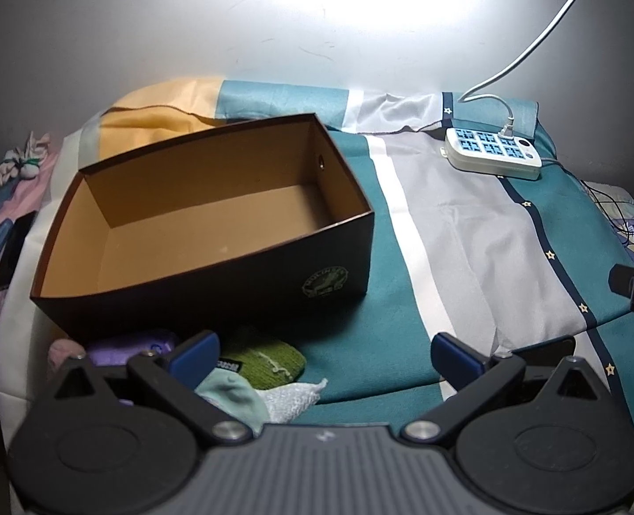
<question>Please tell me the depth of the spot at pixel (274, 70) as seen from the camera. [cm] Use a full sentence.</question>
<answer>From the lens, the spot at pixel (274, 70) is about 53.3 cm away.</answer>
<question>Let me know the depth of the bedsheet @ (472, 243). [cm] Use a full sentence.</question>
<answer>The bedsheet @ (472, 243) appears at a camera distance of 37.0 cm.</answer>
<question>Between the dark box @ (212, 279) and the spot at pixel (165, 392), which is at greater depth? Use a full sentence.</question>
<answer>Between the dark box @ (212, 279) and the spot at pixel (165, 392), the one lying at greater depth is the dark box @ (212, 279).</answer>
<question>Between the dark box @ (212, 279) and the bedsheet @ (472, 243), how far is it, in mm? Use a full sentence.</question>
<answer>The dark box @ (212, 279) lies at a distance from the bedsheet @ (472, 243) of about 301 mm.</answer>
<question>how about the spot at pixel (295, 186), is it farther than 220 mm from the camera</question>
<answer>Yes.</answer>
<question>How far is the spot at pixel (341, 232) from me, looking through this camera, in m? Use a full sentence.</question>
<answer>From the lens, the spot at pixel (341, 232) is about 0.252 m away.</answer>
